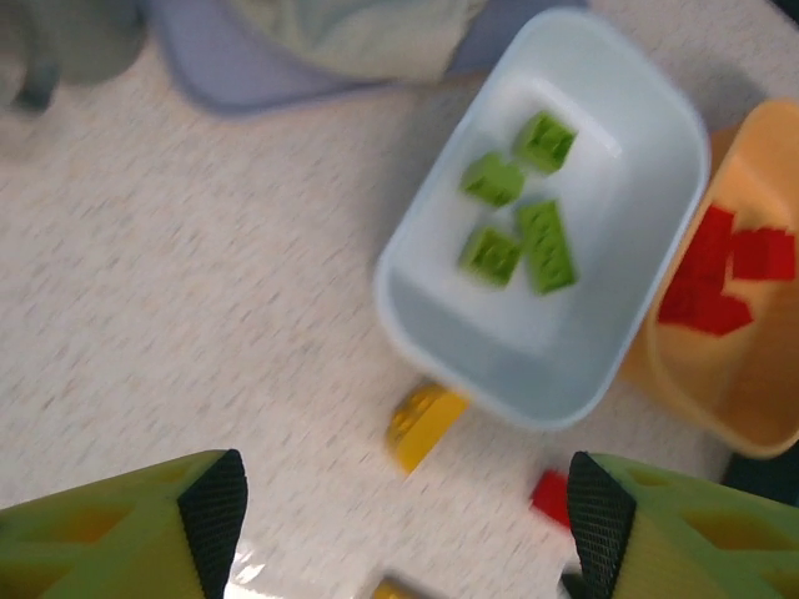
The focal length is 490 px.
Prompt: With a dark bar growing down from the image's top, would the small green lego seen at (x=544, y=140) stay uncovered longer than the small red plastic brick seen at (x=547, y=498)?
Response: no

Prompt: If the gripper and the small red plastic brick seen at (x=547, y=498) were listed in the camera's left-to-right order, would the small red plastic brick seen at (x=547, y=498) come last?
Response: yes

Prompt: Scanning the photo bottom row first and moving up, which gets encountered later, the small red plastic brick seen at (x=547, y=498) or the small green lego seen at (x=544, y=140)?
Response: the small green lego

